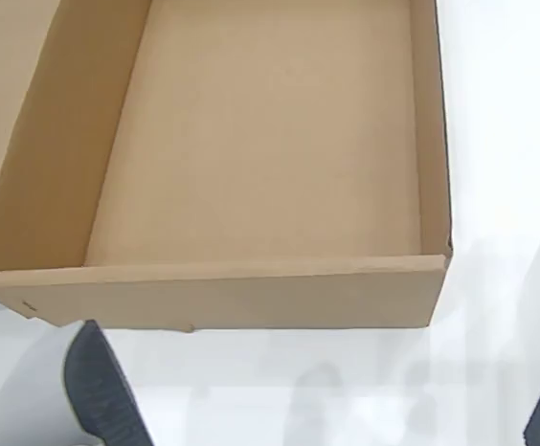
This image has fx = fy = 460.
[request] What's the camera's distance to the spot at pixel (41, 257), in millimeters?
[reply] Approximately 266 mm.
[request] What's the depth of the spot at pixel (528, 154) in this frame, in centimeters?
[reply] Approximately 27.5 cm.
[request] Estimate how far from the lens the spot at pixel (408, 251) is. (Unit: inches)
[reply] Approximately 9.9 in.
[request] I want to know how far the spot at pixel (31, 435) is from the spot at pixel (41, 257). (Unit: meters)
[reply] Approximately 0.205 m.
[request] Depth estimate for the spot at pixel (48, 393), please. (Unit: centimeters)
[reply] Approximately 8.3 cm.
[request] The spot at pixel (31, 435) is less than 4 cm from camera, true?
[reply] Nope.
